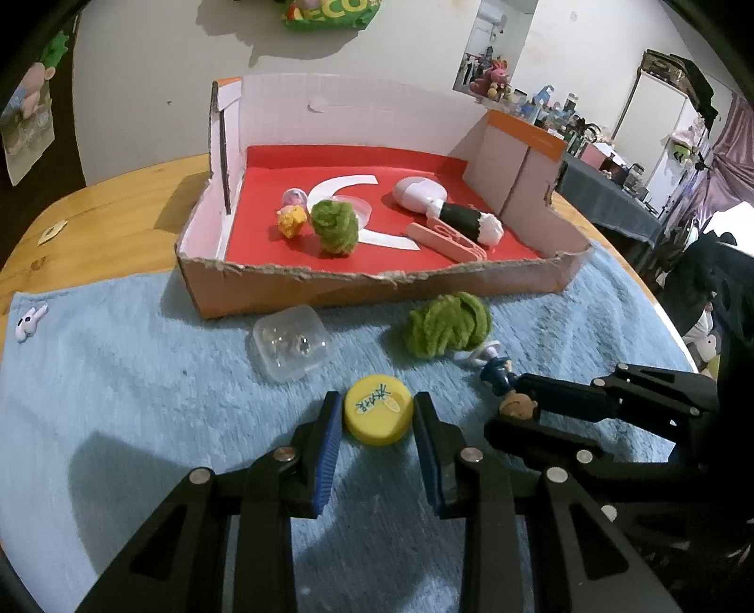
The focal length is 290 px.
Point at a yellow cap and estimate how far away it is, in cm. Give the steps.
Location: (377, 415)
Edges: (378, 374), (378, 446)
Size in the image = 446 - 374 = 72 px
Actual size ≈ 3.0 cm
Depth = focal length * actual size / size in the image = 290 * 3.0 / 72 = 12.1 cm
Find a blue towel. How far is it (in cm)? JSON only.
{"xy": [142, 377], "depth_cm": 10.8}
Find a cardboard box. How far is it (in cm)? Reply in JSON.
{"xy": [377, 288], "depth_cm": 13.2}
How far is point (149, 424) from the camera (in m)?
0.097
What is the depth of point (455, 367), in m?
0.150
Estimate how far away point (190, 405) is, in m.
0.108
